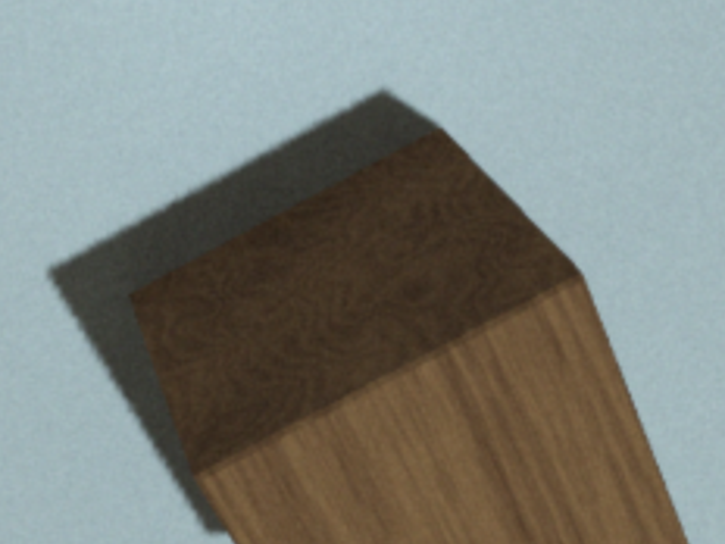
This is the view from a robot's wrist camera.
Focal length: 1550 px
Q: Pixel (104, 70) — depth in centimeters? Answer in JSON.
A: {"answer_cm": 25.1}
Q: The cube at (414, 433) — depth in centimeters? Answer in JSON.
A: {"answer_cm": 22.3}
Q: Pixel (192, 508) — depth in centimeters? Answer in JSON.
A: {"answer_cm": 29.1}
